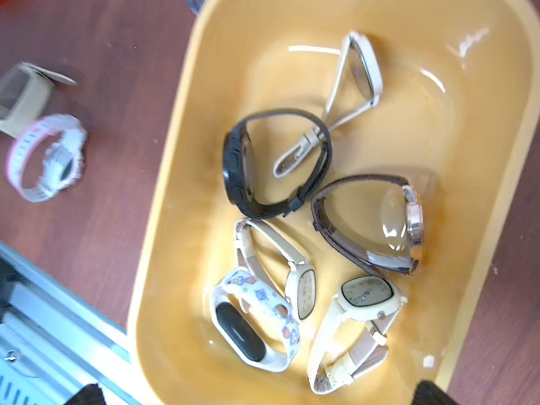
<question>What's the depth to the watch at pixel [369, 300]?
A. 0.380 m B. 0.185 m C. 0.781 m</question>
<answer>B.</answer>
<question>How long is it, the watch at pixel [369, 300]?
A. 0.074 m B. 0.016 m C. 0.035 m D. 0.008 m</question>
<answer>A.</answer>
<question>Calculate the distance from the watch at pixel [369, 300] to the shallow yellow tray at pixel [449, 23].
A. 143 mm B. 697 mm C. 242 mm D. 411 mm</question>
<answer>A.</answer>
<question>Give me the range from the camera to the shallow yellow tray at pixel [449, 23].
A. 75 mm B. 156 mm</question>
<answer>B.</answer>
